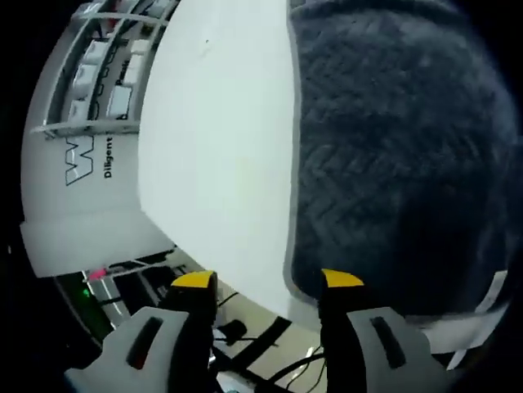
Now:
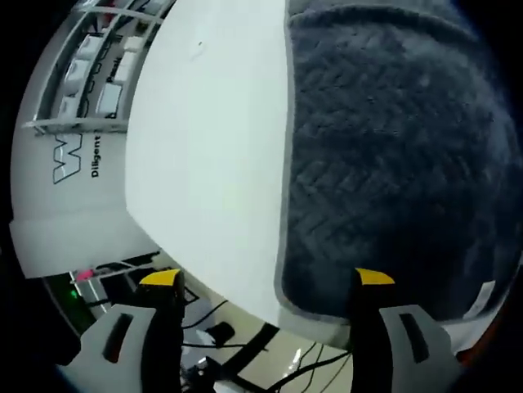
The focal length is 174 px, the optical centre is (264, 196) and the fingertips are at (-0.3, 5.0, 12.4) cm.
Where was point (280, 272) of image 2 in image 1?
[290, 259]
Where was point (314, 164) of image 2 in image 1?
[322, 148]
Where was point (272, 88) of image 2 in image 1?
[278, 79]
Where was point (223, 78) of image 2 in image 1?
[230, 72]
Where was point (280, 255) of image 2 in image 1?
[290, 242]
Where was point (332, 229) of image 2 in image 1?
[340, 214]
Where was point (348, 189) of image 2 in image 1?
[356, 171]
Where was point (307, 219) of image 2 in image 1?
[317, 204]
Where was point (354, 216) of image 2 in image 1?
[362, 198]
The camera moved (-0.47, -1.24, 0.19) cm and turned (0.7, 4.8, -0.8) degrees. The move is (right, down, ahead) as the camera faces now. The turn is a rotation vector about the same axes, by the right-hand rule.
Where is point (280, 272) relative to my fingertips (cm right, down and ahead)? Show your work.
In image 1: (290, 259)
Lens distortion: too large to triangulate
Depth by eye ~ 18.9 cm
Right of the camera ~ 1.9 cm
Down from the camera ~ 8.9 cm
Offset = (right, down, depth) - fingertips = (1.9, 8.9, 18.9) - (-0.3, 5.0, 12.4) = (2.2, 3.9, 6.5) cm
Between the fingers? no
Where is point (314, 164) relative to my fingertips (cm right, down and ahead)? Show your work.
In image 1: (322, 148)
Lens distortion: too large to triangulate
Depth by eye ~ 15.0 cm
Right of the camera ~ 4.5 cm
Down from the camera ~ -2.8 cm
Offset = (right, down, depth) - fingertips = (4.5, -2.8, 15.0) - (-0.3, 5.0, 12.4) = (4.8, -7.8, 2.6) cm
Between the fingers? no
